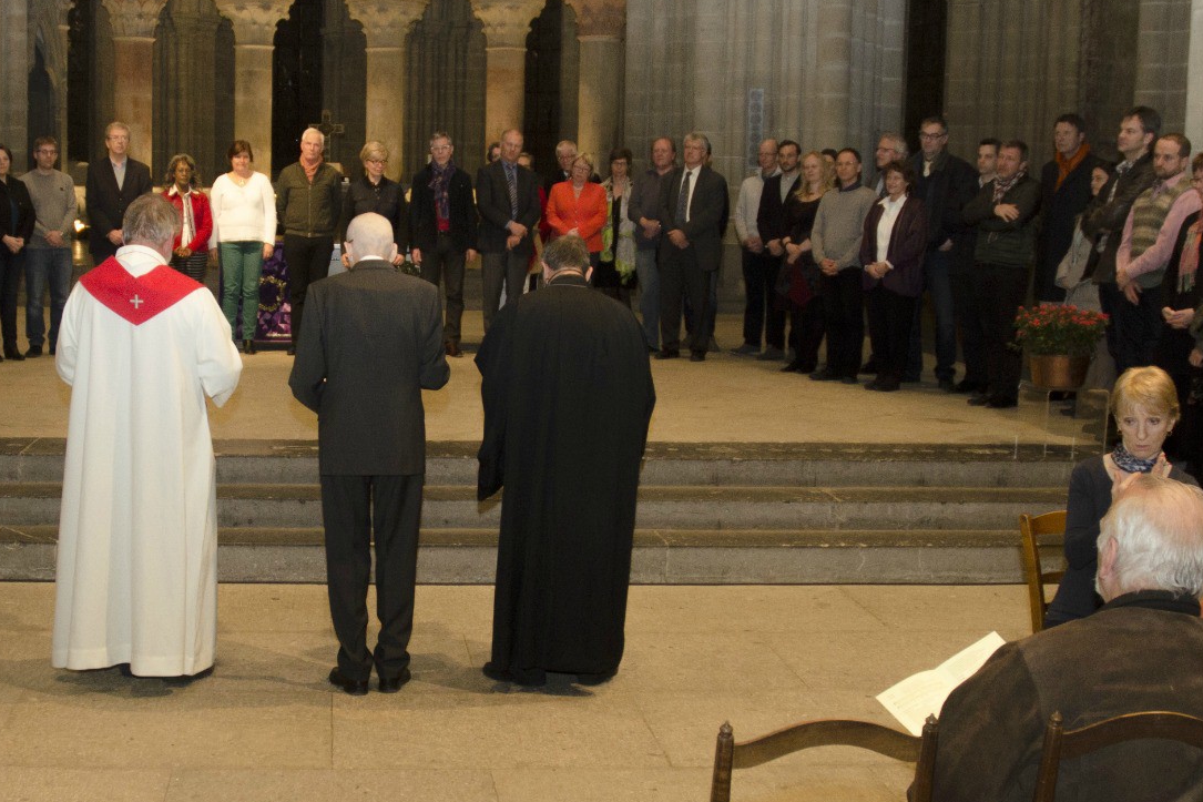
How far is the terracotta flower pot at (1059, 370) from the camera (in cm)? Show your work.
Edge pixels: (1028, 369), (1088, 370)
Physical size ≈ 28.6 cm
Apparent size = √((1088 - 1028)² + (370 - 369)²) = 60 px
Focal length ≈ 1740 px
Distance from the camera = focal length · physical size / apparent size = 1740 · 28.6 / 60 = 829.4 cm
